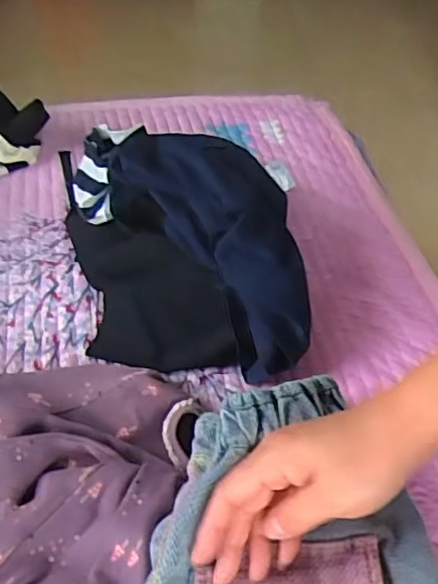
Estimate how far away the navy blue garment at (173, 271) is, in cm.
55.1
